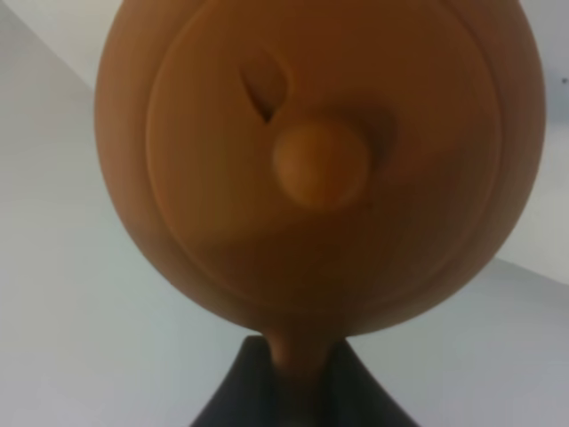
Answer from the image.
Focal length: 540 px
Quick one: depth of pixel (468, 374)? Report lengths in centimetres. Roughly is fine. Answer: 36 cm
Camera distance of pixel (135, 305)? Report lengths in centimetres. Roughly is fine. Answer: 39 cm
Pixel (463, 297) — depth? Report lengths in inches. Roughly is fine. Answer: 14 in
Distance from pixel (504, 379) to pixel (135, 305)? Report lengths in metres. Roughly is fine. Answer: 0.26 m
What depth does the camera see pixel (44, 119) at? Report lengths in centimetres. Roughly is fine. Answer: 37 cm
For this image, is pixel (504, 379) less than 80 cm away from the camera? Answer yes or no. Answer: yes
